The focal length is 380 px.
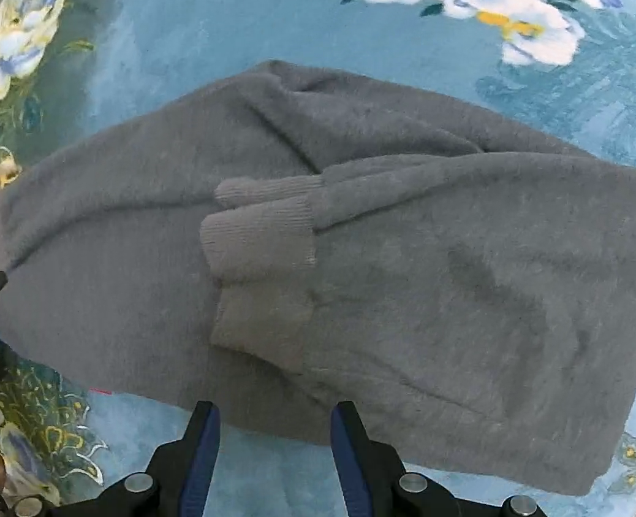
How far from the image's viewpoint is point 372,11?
205mm

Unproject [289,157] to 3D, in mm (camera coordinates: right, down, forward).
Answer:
(-15, -59, 214)

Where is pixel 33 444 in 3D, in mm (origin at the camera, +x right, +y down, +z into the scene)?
(-315, 202, 292)

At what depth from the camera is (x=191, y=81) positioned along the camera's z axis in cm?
22.9

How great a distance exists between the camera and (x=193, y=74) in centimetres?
22.9

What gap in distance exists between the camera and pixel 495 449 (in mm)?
182

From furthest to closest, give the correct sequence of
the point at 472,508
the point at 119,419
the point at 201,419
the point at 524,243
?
the point at 119,419 → the point at 524,243 → the point at 201,419 → the point at 472,508

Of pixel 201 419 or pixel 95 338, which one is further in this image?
pixel 95 338

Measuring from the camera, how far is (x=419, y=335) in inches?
7.75

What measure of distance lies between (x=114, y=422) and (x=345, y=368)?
214 millimetres

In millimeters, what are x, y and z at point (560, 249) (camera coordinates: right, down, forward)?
(140, -10, 183)

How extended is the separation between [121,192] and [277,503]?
0.255 m

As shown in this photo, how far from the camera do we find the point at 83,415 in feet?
0.896

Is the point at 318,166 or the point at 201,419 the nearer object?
the point at 201,419

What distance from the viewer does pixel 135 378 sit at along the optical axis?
0.239 metres

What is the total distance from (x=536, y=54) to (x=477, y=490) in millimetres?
278

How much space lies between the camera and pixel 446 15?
7.80 inches

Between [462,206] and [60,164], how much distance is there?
283mm

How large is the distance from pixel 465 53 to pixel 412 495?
0.771 ft

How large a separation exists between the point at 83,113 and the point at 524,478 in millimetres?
408

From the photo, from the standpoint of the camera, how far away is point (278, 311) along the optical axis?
219 millimetres

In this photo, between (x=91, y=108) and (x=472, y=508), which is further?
(x=91, y=108)

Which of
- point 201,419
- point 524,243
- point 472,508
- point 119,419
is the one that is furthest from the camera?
point 119,419
